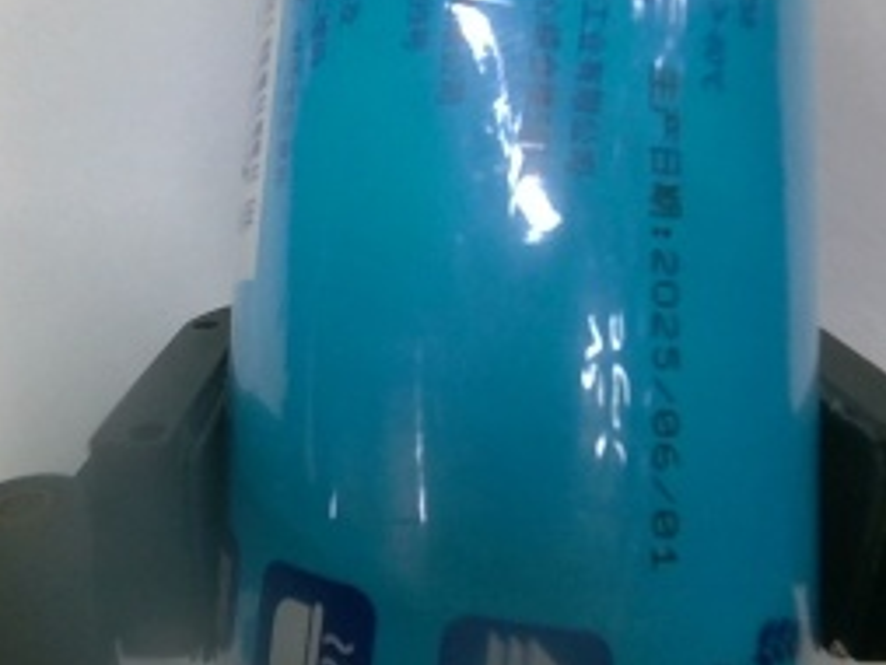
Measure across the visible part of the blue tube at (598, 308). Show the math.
True size ≈ 5.2 cm
Edges: (236, 308), (810, 308)
Apparent size = 810 - 236 = 574 px
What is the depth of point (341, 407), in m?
0.062
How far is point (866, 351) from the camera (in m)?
0.123
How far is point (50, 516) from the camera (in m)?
0.064
